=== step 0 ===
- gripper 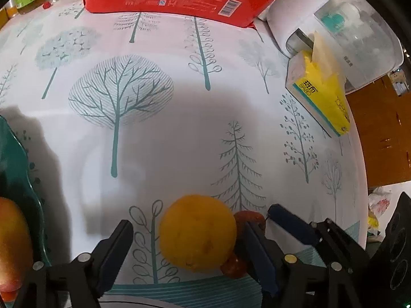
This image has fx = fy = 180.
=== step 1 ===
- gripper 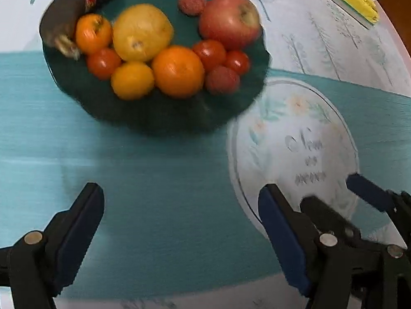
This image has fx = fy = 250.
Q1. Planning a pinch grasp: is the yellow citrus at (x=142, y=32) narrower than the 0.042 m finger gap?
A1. Nope

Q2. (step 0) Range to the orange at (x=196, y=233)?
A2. It's about 0.090 m away.

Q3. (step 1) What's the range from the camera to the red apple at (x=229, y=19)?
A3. 0.230 m.

